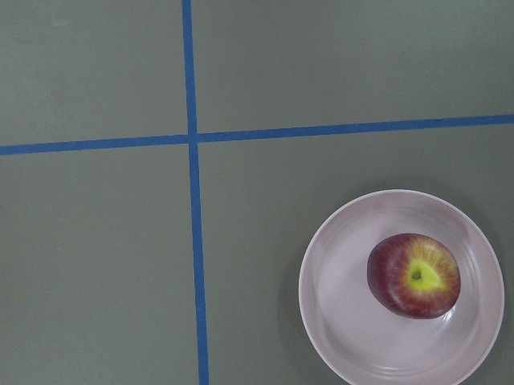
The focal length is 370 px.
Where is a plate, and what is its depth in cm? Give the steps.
Location: (344, 322)
Edge pixels: (299, 287), (503, 287)
Size in the image = 503 - 299 = 204 px
Physical size ≈ 20.1 cm
Depth = focal length × physical size / size in the image = 370 × 20.1 / 204 = 36.5 cm
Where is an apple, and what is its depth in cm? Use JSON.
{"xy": [414, 275], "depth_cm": 31.9}
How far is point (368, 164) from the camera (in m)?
0.40
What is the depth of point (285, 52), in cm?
41.7
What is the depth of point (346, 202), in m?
0.40
